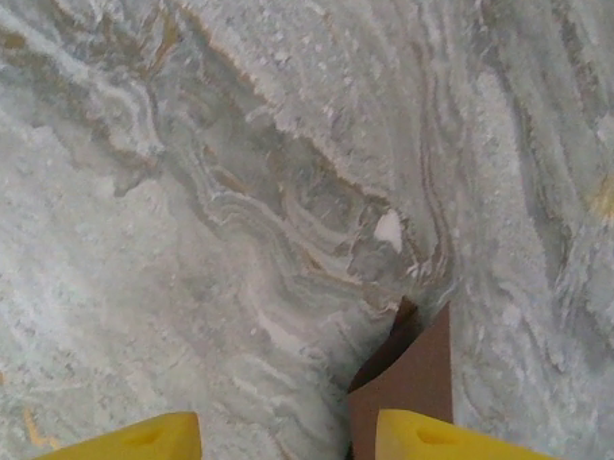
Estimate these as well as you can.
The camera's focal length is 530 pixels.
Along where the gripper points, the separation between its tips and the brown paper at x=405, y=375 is 131mm.
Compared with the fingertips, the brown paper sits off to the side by 57mm to the right.
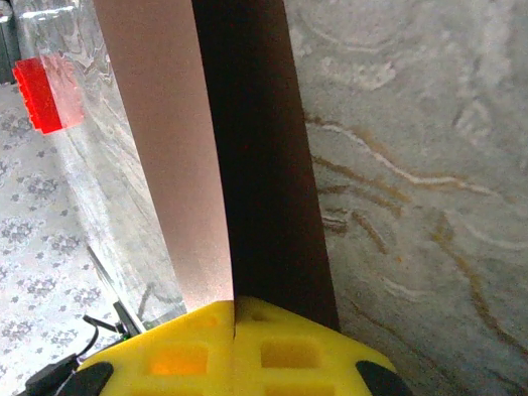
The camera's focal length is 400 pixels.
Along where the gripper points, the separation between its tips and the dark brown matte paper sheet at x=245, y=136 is 14mm.
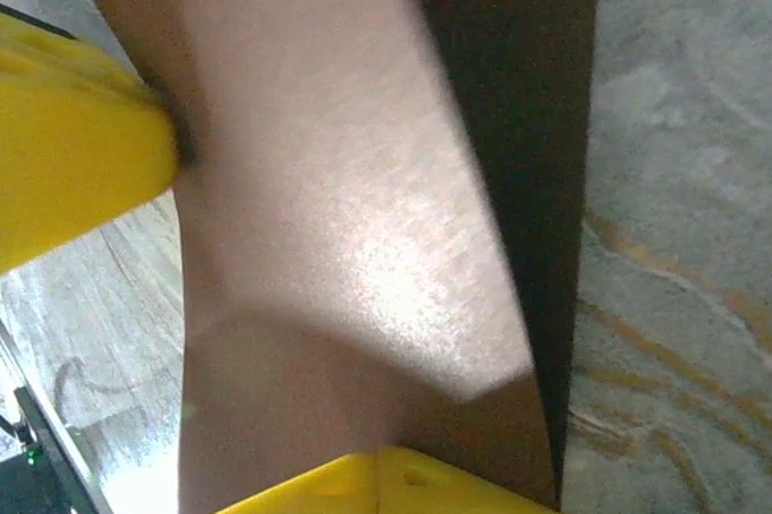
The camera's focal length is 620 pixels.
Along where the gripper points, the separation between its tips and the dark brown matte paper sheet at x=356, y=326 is 8mm.
